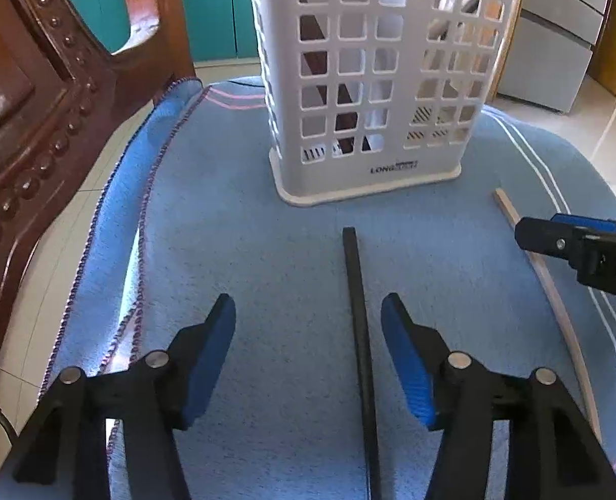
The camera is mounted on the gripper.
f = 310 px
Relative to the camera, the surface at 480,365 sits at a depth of 73 mm.
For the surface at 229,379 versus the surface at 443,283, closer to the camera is the surface at 229,379.
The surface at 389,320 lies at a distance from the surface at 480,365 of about 39 mm.
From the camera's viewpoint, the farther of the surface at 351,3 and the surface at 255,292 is the surface at 255,292.
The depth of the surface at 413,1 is 96 mm.
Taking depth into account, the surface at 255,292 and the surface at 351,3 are 138 mm apart.
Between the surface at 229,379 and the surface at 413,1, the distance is 183 mm.
